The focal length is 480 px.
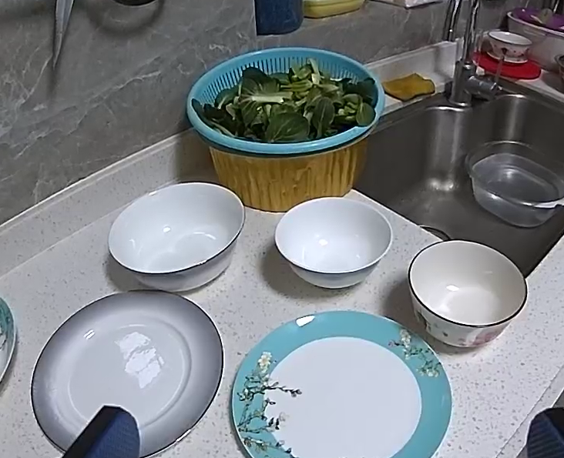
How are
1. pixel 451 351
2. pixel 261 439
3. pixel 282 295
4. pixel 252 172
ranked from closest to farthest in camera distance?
pixel 261 439
pixel 451 351
pixel 282 295
pixel 252 172

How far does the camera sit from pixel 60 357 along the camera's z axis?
0.417 meters

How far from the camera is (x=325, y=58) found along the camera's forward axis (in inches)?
26.25

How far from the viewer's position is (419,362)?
1.336 ft

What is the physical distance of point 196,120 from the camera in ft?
1.785

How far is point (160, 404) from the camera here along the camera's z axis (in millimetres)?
385

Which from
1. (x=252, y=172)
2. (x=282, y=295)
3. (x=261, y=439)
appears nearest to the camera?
(x=261, y=439)

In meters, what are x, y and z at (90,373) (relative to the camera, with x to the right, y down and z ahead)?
(-0.185, 0.133, 0.411)

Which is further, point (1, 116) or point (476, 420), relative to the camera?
point (1, 116)

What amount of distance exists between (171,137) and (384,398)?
1.442 feet

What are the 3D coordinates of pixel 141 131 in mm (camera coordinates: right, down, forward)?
(-186, -130, 596)

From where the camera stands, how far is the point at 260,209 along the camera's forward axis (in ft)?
1.955

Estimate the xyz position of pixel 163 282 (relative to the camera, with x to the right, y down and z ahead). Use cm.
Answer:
(-12.0, 5.3, 46.8)

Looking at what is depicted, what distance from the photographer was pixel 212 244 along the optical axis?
0.537 metres

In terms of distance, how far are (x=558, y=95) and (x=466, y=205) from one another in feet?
1.200

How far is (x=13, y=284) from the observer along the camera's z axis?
20.27 inches

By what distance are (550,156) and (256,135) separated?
2.686 feet

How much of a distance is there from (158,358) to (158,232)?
6.49 inches

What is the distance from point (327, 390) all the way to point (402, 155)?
0.620 metres

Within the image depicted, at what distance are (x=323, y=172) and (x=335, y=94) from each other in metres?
0.095

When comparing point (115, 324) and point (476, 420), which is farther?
point (115, 324)

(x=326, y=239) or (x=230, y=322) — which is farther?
(x=326, y=239)

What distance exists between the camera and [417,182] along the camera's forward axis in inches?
39.18
